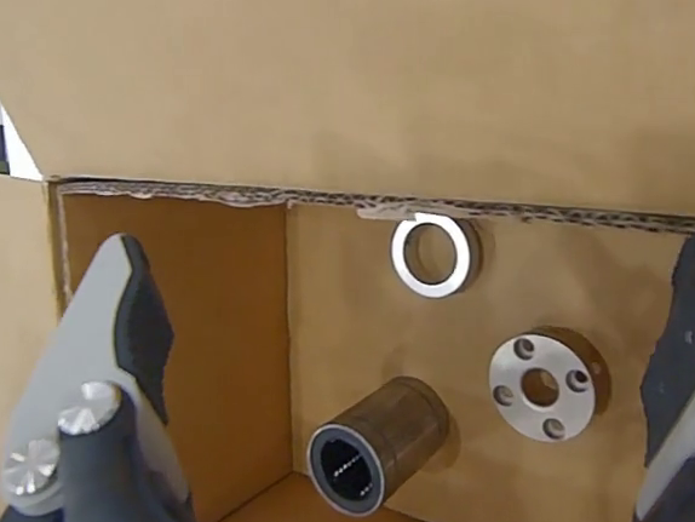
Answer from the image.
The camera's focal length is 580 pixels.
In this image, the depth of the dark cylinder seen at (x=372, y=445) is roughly 0.294 m.
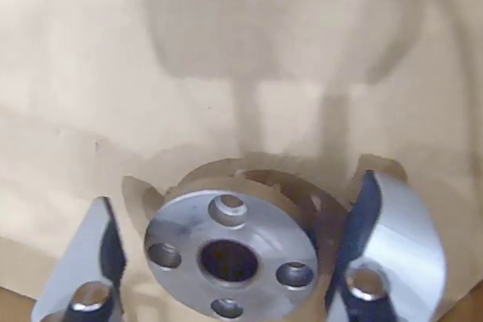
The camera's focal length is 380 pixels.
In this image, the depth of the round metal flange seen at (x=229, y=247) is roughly 0.112 m.
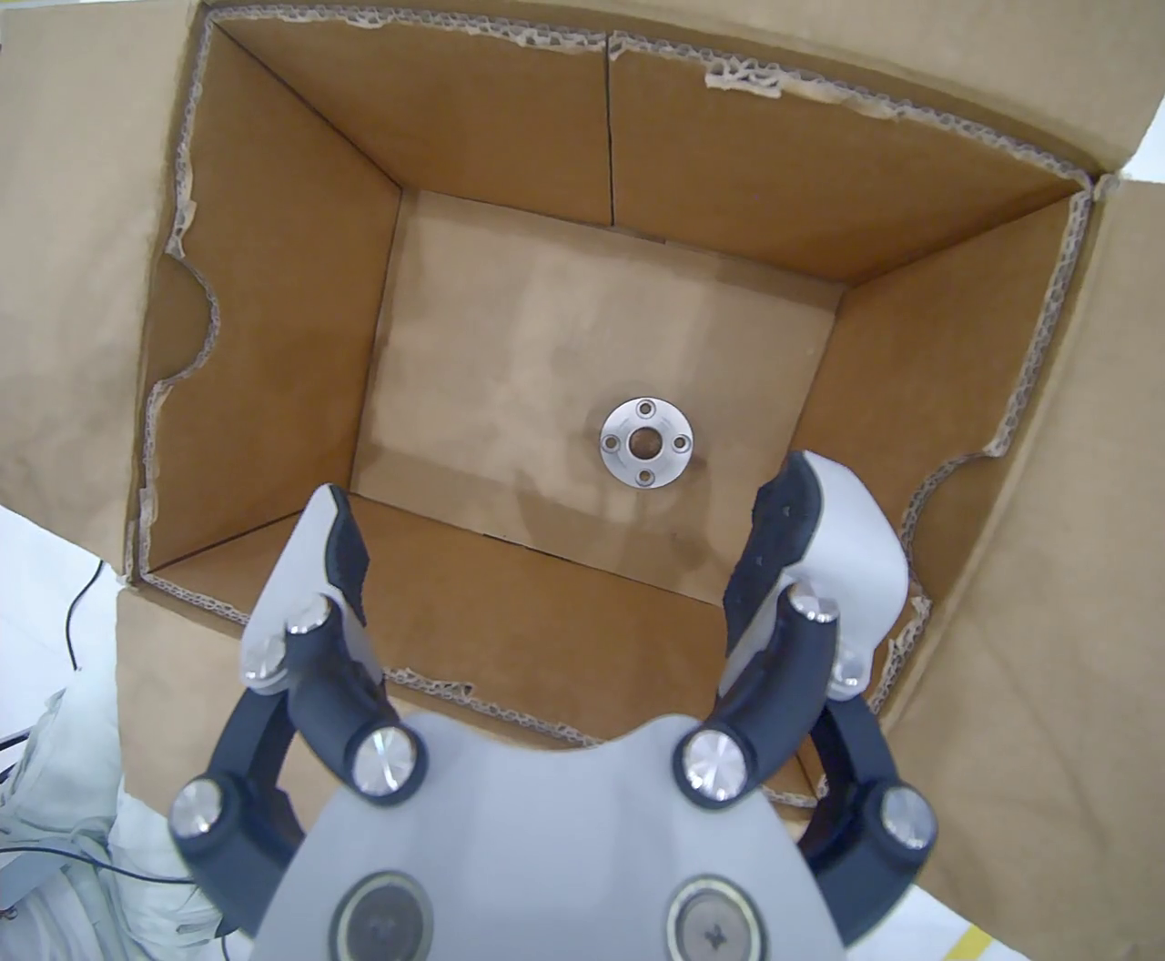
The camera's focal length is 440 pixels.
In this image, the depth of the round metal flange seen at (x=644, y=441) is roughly 0.267 m.
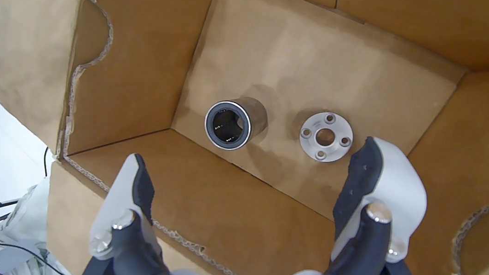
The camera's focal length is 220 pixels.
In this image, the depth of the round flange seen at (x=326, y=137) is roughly 0.242 m.
